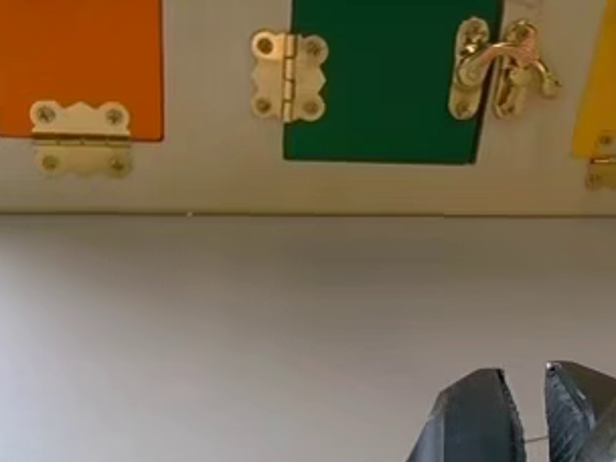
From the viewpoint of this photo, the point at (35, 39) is 23.7 cm away.
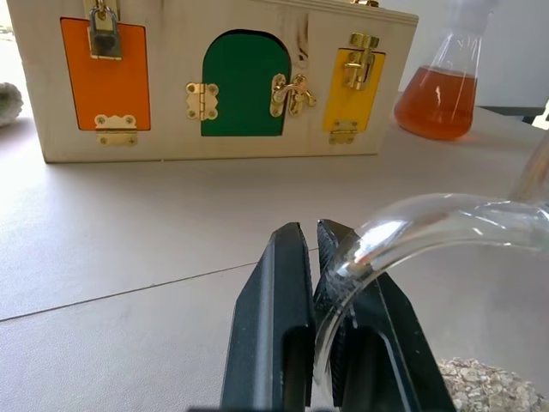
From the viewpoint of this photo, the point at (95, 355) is 12.4 cm away.
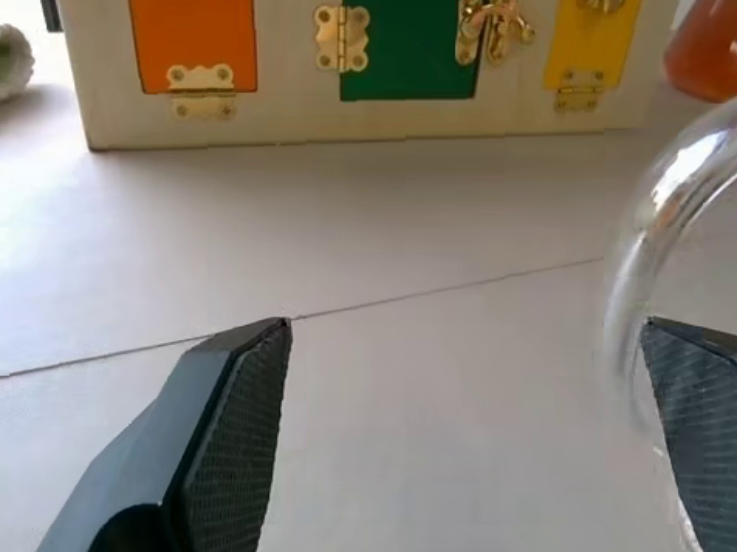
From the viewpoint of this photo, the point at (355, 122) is 28.7 cm away.
